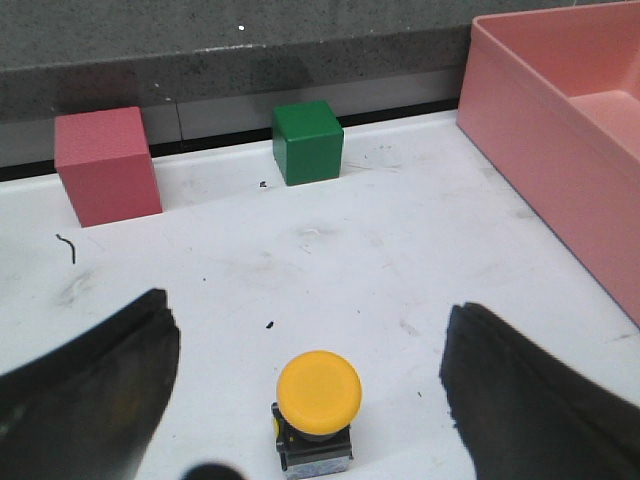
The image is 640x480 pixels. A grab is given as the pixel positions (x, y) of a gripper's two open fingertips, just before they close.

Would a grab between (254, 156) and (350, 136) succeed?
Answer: Yes

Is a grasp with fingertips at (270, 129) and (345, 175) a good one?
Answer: No

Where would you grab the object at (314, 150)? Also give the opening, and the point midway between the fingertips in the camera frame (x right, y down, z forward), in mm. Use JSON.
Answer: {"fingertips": [[255, 154], [355, 148]], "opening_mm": 87, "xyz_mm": [-12, -57, 420]}

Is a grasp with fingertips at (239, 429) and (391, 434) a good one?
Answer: Yes

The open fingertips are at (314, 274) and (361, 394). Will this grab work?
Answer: No

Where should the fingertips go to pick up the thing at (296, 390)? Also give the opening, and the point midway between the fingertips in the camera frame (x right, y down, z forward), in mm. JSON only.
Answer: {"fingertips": [[253, 407], [377, 425]], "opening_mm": 60, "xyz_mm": [-3, 96, 238]}

